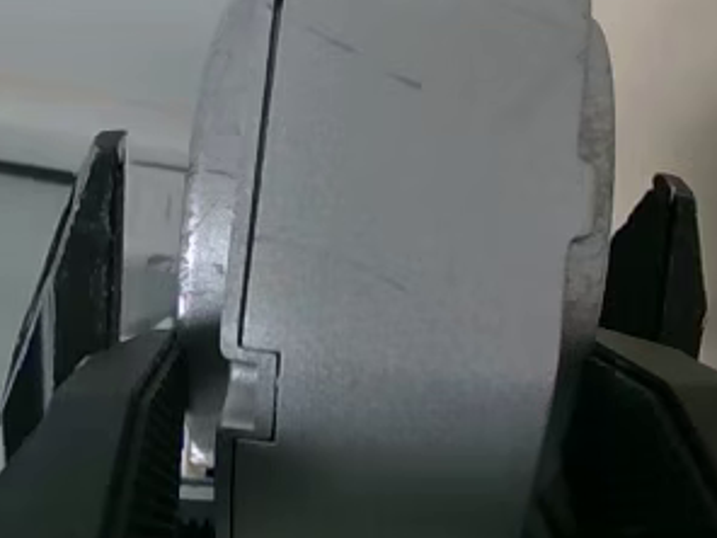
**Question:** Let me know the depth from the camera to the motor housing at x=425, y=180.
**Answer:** 0.083 m

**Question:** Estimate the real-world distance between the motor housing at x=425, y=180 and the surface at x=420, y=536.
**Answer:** 0.031 m

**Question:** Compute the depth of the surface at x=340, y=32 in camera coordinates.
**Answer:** 0.086 m

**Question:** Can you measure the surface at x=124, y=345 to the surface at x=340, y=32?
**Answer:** 0.034 m

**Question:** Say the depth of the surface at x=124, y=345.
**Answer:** 0.085 m

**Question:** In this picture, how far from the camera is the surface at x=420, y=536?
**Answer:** 0.085 m

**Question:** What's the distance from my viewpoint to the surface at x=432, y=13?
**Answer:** 0.088 m

